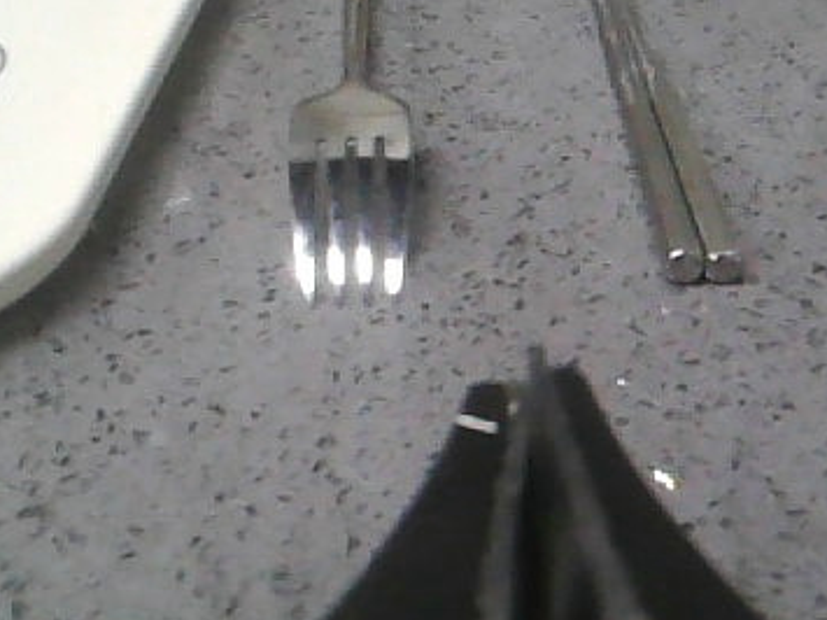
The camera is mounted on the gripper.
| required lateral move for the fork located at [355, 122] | left |
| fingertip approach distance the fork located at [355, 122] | 4.6 in |
